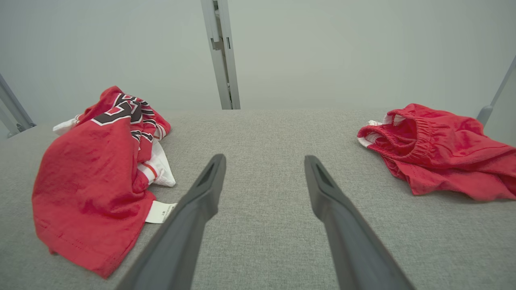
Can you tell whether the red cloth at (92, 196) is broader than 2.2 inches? yes
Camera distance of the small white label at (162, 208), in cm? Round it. about 23 centimetres
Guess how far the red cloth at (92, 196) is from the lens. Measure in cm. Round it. about 21 centimetres
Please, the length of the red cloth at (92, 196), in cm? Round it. about 21 centimetres
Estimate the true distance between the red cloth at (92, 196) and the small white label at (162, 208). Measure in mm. about 76 millimetres
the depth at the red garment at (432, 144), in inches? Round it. about 9 inches
